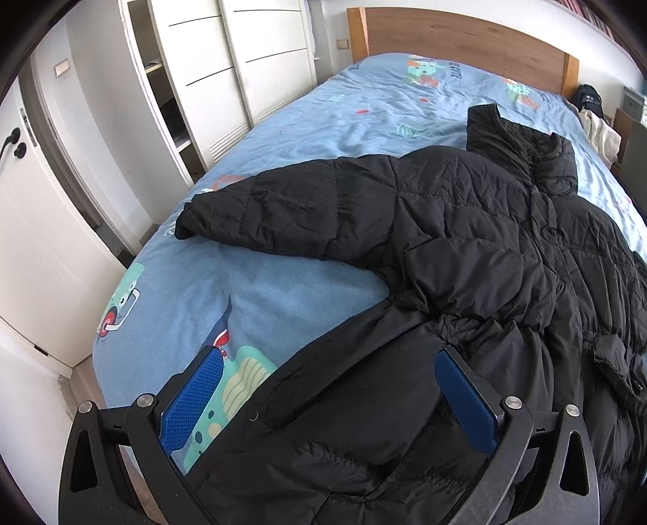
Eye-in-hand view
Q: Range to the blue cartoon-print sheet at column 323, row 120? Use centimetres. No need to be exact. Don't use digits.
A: Sixty-two centimetres.
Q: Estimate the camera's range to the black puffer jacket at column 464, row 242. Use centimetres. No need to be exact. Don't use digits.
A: Twenty-three centimetres.
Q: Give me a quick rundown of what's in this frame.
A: A bedroom seen from a gripper camera, with a black quilted jacket spread on a bed with blue cartoon-print bedding, a wooden headboard behind and white wardrobe doors on the left.
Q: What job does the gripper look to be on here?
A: It looks like it's about to handle or fold the garment laid out in front of it.
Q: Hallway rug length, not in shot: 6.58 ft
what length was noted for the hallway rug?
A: The hallway rug is noted as 6.58 ft long.
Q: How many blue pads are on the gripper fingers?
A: Two blue pads
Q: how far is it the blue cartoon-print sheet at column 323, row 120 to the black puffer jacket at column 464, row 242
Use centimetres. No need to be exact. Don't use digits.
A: Fifty-eight centimetres.
